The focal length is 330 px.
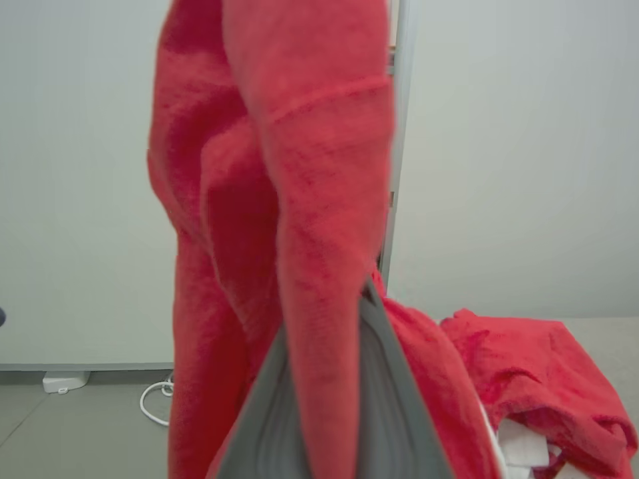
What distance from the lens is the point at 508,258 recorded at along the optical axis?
0.777 m

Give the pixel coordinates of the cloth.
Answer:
[287,200]

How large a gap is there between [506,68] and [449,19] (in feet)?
0.493

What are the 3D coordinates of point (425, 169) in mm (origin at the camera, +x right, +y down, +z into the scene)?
(226, -150, 685)

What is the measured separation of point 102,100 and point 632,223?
1.214 meters

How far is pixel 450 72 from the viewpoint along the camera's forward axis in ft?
2.018

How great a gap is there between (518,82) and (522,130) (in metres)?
0.097

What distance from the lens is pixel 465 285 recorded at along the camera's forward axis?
0.800 metres

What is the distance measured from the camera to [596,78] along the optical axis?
2.044 ft

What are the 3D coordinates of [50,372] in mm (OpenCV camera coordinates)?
(-676, 336, 828)

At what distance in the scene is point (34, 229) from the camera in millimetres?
684

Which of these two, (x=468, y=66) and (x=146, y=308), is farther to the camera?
(x=146, y=308)

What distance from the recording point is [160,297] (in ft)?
2.487

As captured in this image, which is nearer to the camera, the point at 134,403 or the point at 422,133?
the point at 422,133

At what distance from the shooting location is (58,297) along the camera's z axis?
29.22 inches

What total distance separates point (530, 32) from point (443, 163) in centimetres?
29.2

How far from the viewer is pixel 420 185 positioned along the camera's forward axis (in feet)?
2.291
